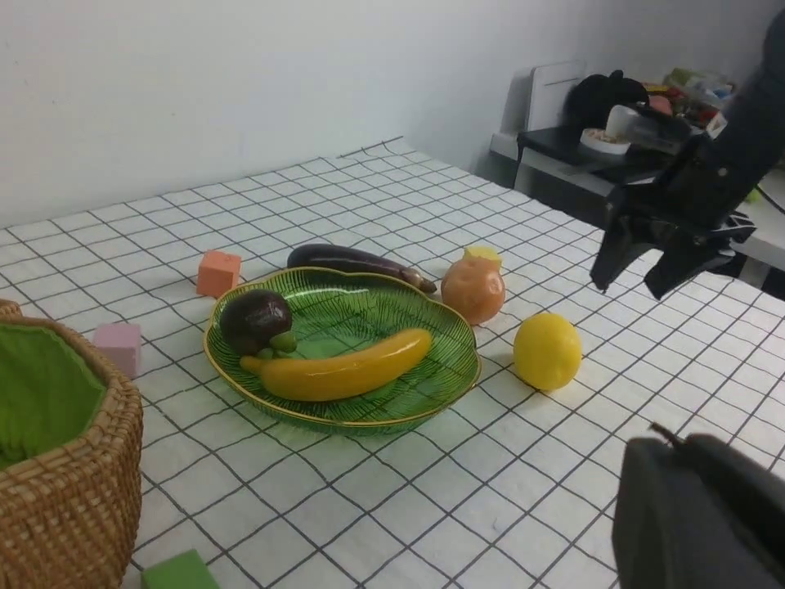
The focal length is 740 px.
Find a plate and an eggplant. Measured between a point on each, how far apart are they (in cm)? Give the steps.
Plate: pixel (352, 307), depth ≈ 77.0 cm
Eggplant: pixel (330, 256), depth ≈ 80.2 cm
Gap in the image plane ≈ 6.1 cm
Depth gap = 80.2 − 77.0 = 3.2 cm
Distance = √(gap in the image plane² + depth gap²) = √(6.1² + 3.2²) = 6.9 cm
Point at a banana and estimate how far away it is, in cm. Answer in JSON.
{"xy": [316, 381], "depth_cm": 61.7}
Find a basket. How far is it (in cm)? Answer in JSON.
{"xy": [29, 528], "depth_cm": 37.1}
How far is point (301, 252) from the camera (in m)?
0.806
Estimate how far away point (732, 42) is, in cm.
213.9
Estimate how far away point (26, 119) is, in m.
0.800
